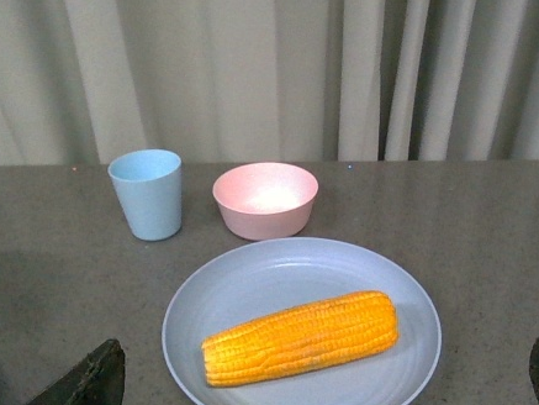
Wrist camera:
How long is the corn physically?
A: 150 mm B: 100 mm C: 66 mm
Answer: A
Tell me how wide the corn is.
A: 221 mm B: 48 mm C: 79 mm D: 132 mm
Answer: B
Depth of the corn from the viewer?
A: 262 mm B: 522 mm C: 370 mm D: 186 mm
Answer: C
